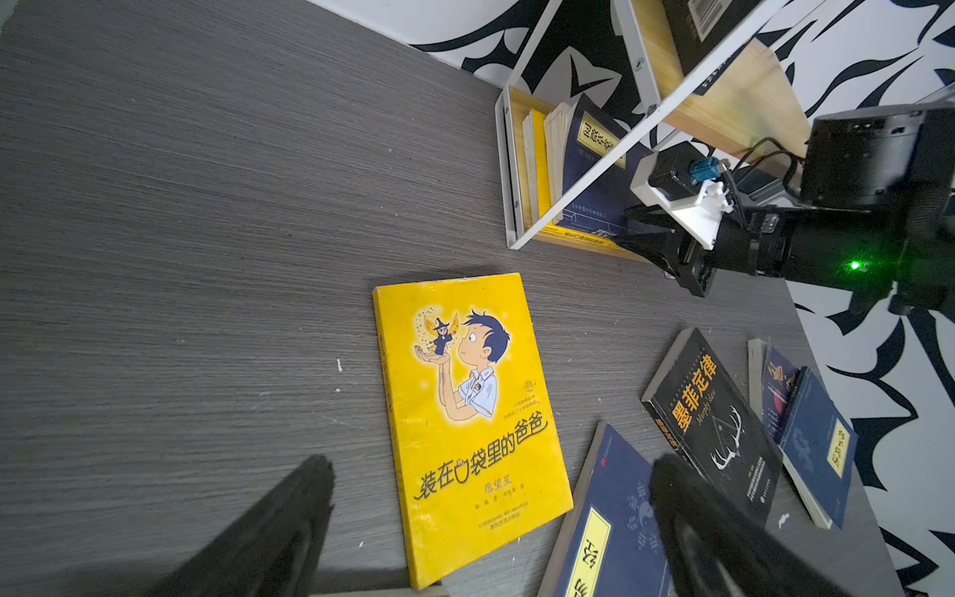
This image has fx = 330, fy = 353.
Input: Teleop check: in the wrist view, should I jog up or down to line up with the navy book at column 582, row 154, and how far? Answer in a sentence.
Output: According to the wrist camera, the navy book at column 582, row 154 sits relative to the claw's center line at 4.2 cm up.
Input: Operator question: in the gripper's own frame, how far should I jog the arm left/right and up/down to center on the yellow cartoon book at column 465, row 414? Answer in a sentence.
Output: The alignment correction needed for the yellow cartoon book at column 465, row 414 in the gripper's own frame is 1.9 cm to the left and 13.4 cm down.
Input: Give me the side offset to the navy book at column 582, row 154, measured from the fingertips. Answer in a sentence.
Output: The left/right gap between the gripper fingers and the navy book at column 582, row 154 measures 10.8 cm to the right.
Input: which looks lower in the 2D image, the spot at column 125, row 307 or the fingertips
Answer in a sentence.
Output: The fingertips are lower in the 2D image.
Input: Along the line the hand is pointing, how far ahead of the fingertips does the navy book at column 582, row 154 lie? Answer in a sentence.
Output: The fingertips would draw even with the navy book at column 582, row 154 after a forward move of 33.1 cm.
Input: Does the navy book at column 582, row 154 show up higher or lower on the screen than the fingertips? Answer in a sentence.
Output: In the photo, the navy book at column 582, row 154 appears higher than the fingertips.
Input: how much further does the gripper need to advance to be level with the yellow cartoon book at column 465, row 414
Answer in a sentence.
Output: Along the gripper's pointing direction, the yellow cartoon book at column 465, row 414 lies ahead of the fingertips by 15.0 cm.
